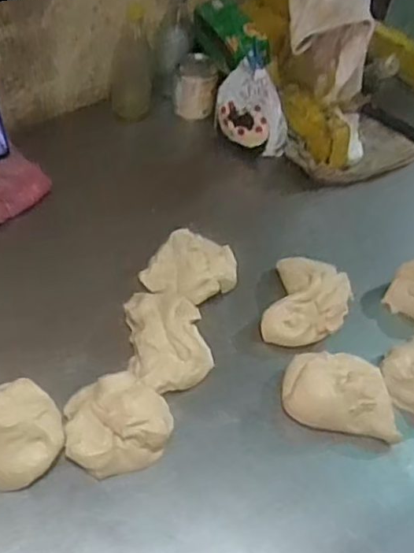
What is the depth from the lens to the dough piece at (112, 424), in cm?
68.9
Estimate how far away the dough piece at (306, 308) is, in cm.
80.9
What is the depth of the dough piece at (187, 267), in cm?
83.5
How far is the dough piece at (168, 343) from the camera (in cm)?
76.7
